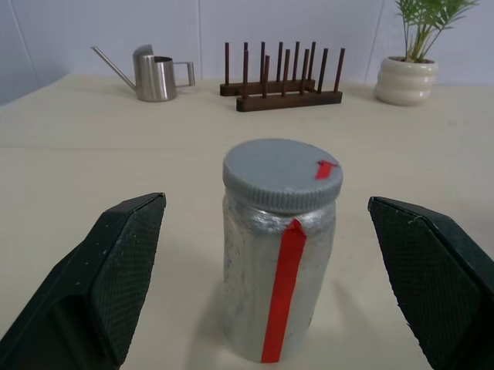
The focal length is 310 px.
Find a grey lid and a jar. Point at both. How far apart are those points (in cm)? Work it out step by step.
Grey lid: at (270, 173), depth ≈ 11.1 cm
Jar: at (282, 183), depth ≈ 10.6 cm
Gap across the image ≈ 0.5 cm
Depth gap = 11.1 - 10.6 = 0.5 cm
Distance = sqrt(gap across the image^2 + depth gap^2) = sqrt(0.5^2 + 0.5^2) = 0.7 cm
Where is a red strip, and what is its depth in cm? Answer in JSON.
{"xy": [294, 238], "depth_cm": 10.9}
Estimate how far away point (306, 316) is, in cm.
14.5
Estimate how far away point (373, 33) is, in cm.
68.8
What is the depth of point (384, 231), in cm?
9.2
